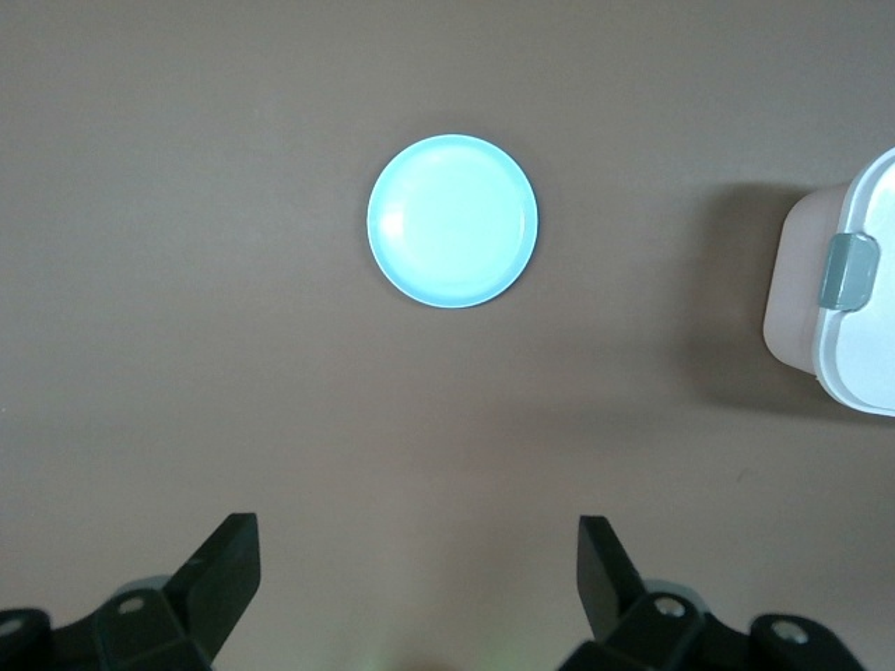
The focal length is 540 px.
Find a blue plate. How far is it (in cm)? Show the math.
Position in the image: (450, 218)
Edge pixels: (452, 134), (452, 306)
Size in the image = 306 - 134 = 172 px
True size ~ 18.5 cm
Depth = focal length * true size / size in the image = 540 * 18.5 / 172 = 58.1 cm
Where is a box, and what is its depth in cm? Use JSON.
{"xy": [845, 301], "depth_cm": 46.0}
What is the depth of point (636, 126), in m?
0.591
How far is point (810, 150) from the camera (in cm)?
59.3
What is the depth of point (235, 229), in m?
0.609
